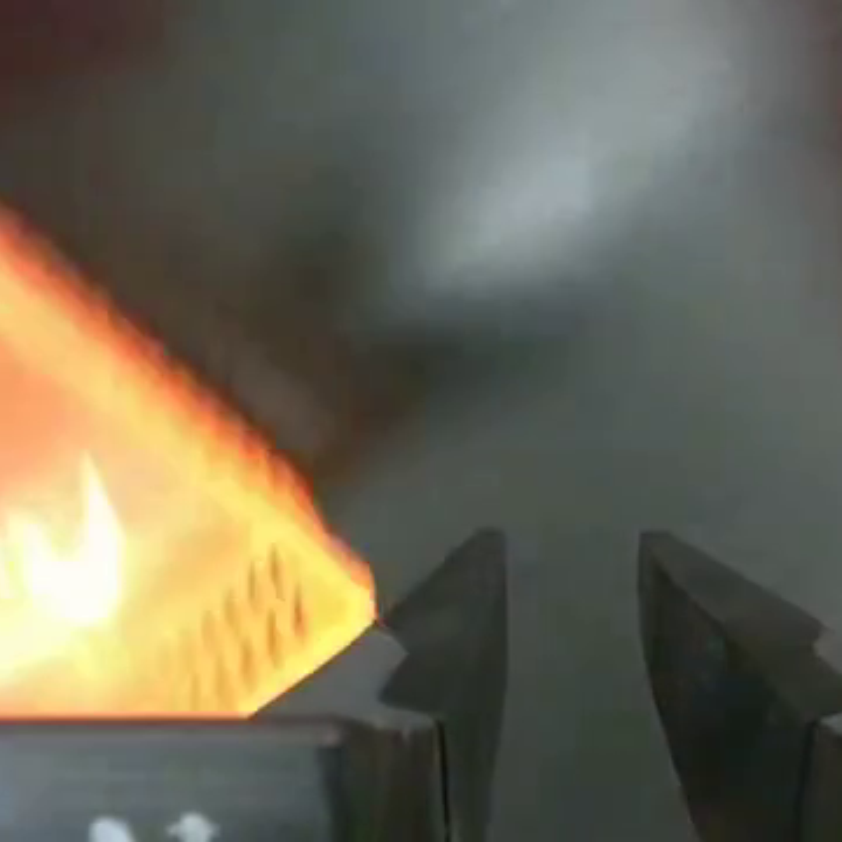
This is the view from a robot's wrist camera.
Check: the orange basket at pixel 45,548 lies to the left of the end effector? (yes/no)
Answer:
yes
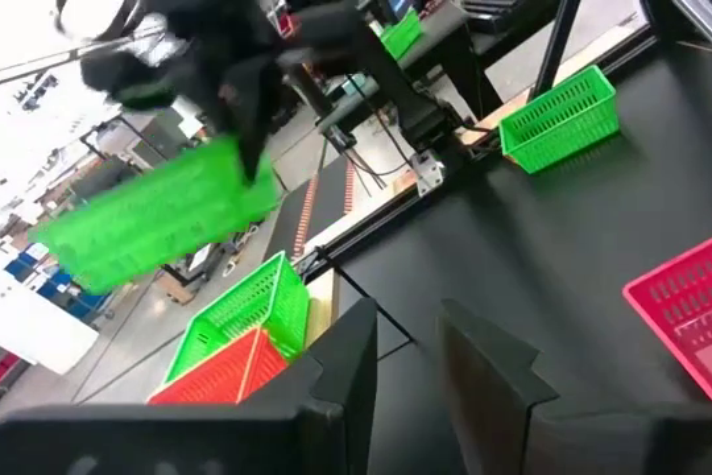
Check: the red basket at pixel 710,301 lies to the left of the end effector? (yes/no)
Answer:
no
